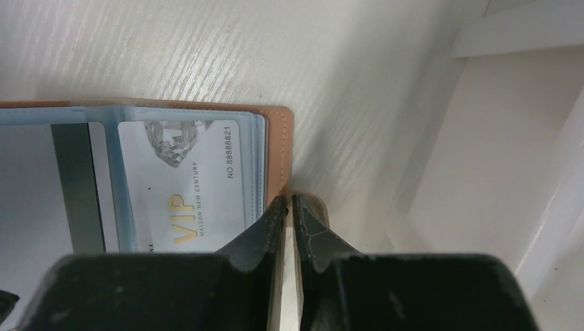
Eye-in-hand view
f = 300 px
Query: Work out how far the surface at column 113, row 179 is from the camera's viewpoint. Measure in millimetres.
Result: Around 138 millimetres
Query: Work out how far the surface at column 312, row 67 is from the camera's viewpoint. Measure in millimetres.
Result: Around 135 millimetres
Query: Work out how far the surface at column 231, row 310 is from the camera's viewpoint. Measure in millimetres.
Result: Around 36 millimetres
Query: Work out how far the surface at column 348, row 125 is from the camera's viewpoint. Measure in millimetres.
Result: Around 143 millimetres
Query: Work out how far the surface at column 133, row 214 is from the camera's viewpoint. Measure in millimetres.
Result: Around 143 millimetres
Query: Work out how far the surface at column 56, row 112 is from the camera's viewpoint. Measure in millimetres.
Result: Around 131 millimetres
